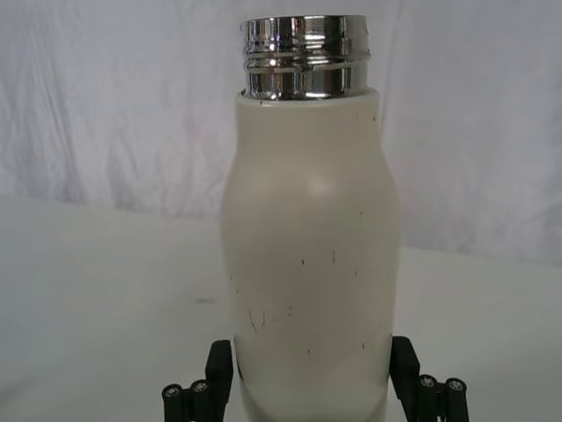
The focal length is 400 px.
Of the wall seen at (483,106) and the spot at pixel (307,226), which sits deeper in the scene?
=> wall seen at (483,106)
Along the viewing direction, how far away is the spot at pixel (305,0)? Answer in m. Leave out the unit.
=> 0.463
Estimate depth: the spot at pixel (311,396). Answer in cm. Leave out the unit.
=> 13.9
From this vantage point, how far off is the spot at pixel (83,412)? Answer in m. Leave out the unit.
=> 0.273
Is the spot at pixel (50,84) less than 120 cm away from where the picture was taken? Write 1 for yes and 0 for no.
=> 1
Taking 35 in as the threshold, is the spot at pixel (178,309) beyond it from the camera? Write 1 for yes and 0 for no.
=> 0
